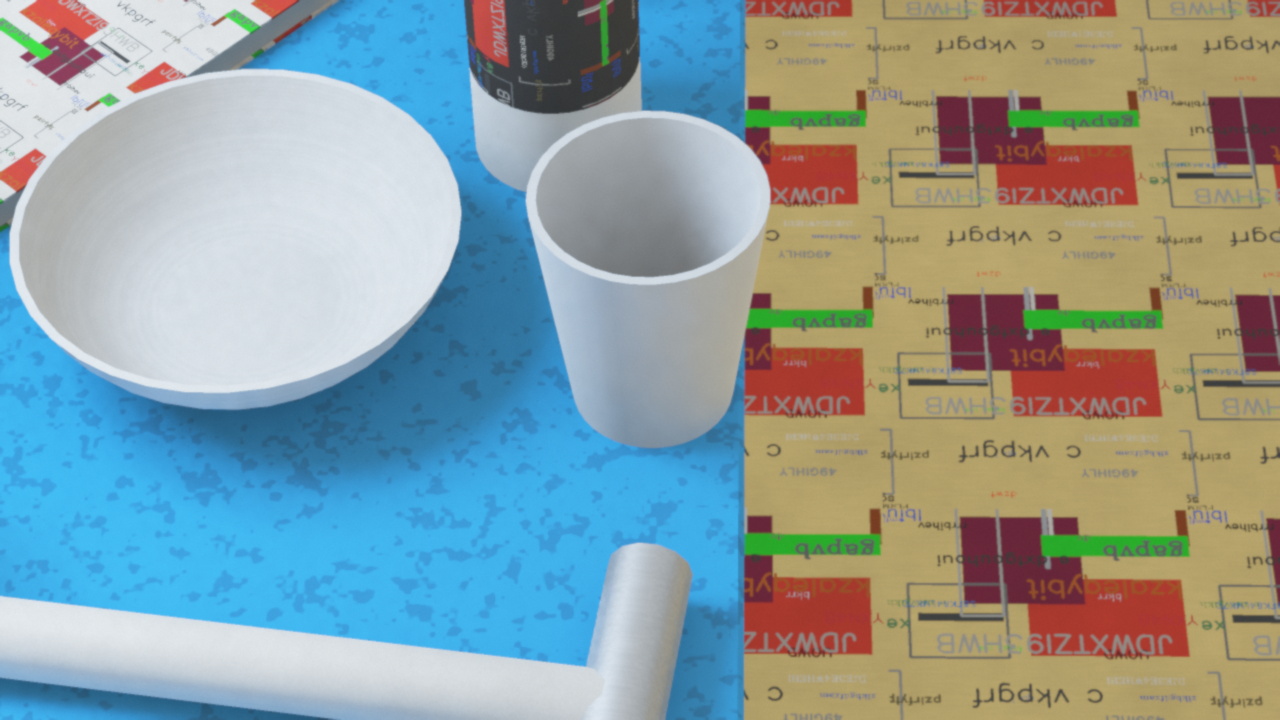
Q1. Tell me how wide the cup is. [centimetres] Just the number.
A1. 7.0

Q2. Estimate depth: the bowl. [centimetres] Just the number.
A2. 110.6

